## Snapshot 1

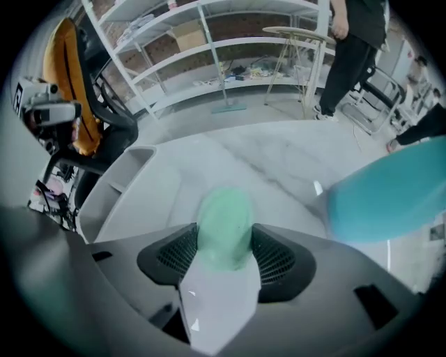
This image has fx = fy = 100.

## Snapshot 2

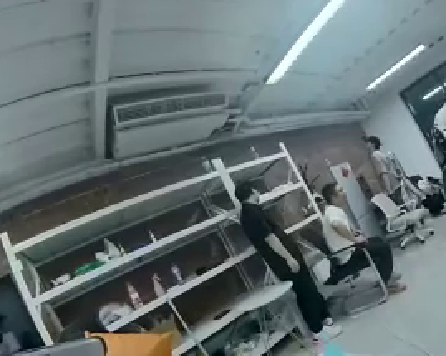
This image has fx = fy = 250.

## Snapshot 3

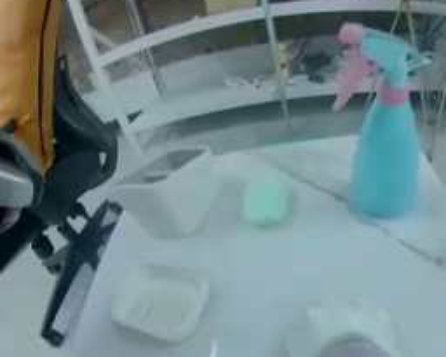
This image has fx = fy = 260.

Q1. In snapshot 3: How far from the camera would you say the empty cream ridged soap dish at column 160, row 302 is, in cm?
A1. 27.5 cm

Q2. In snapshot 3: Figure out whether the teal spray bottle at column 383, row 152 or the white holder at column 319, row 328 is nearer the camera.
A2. The white holder

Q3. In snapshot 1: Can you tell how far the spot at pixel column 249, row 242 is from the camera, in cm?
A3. 8.2 cm

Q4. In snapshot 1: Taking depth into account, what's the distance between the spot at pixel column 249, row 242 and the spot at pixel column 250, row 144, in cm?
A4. 12.6 cm

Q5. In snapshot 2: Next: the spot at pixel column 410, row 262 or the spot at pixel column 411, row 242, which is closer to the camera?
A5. The spot at pixel column 410, row 262

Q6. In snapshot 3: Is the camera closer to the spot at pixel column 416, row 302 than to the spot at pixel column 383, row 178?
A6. Yes

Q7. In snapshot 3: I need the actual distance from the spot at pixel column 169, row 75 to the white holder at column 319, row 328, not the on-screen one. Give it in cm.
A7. 229.1 cm

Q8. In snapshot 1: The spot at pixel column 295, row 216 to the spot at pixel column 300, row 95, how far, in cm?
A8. 148.7 cm

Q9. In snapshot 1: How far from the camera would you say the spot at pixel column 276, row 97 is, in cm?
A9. 94.0 cm

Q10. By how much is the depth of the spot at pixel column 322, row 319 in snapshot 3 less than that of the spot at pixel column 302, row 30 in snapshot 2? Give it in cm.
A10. 207.1 cm

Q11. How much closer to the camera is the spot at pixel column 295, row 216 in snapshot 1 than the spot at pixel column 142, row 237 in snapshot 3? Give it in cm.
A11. 31.0 cm

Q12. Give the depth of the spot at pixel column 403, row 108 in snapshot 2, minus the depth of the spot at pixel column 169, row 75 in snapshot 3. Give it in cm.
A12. 253.2 cm

